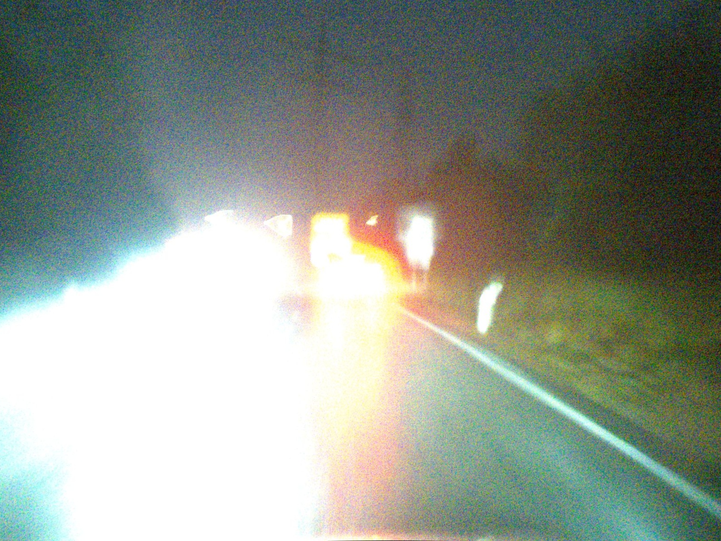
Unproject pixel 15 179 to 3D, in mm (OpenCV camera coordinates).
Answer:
(-12418, -3113, 26581)

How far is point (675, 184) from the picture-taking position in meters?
18.3

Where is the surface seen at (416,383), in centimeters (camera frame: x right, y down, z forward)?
(72, 139, 935)

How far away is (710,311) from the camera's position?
14.9 m

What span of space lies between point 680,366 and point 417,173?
24.7 m

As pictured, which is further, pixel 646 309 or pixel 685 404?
pixel 646 309

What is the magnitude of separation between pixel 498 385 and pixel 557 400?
111cm

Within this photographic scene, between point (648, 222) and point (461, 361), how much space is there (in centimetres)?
926

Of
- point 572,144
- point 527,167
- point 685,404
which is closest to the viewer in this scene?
point 685,404

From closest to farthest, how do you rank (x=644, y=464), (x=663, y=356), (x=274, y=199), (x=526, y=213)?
1. (x=644, y=464)
2. (x=663, y=356)
3. (x=526, y=213)
4. (x=274, y=199)

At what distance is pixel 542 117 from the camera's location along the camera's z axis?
2475 centimetres

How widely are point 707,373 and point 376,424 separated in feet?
22.4

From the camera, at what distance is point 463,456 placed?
5880mm

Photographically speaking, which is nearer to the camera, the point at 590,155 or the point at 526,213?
the point at 590,155

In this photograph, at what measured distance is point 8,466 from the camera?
5.64 meters

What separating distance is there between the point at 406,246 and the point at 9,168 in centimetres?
1772

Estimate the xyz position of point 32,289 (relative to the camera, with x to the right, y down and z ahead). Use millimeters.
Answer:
(-10147, 563, 22863)

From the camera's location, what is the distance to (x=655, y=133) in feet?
58.6

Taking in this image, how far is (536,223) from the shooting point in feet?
101

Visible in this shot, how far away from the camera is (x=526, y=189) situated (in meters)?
27.5

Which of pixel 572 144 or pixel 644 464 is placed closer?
pixel 644 464

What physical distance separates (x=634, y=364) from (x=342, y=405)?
6495mm

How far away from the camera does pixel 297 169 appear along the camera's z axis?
79.9m
